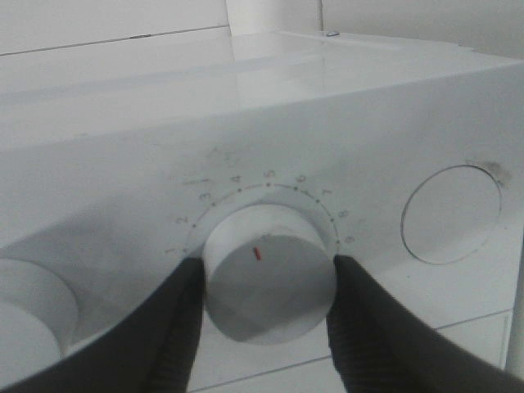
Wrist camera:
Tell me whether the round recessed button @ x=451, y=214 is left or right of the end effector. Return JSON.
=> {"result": "right"}
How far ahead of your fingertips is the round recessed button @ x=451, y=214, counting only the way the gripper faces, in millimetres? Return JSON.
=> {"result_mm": 18}
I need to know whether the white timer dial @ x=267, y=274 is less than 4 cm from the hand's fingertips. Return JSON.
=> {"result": true}
